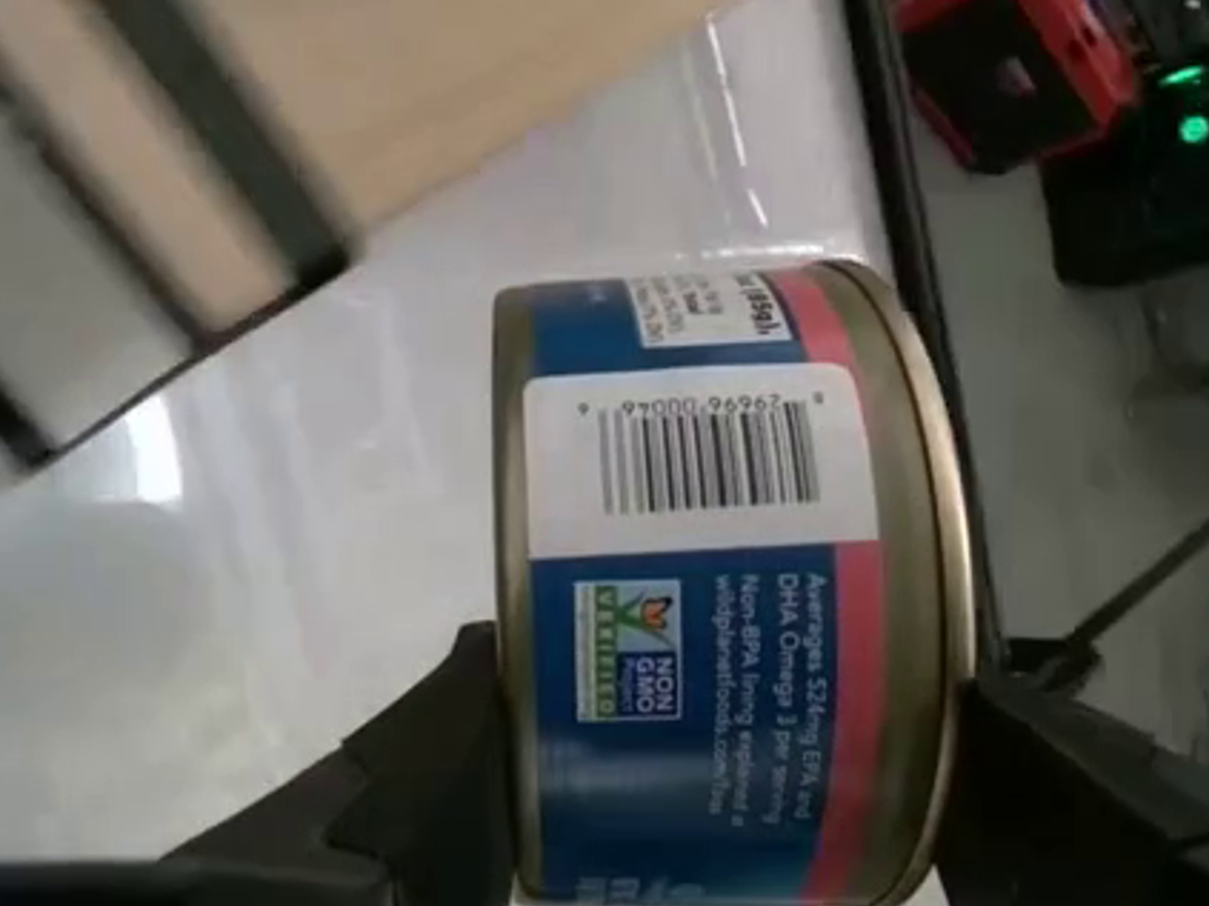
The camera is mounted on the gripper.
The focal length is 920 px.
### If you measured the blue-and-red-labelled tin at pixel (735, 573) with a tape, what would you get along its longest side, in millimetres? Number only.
69

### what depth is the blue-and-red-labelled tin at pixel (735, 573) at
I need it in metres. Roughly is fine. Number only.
0.09

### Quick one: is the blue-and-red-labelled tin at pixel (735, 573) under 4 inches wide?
Yes.

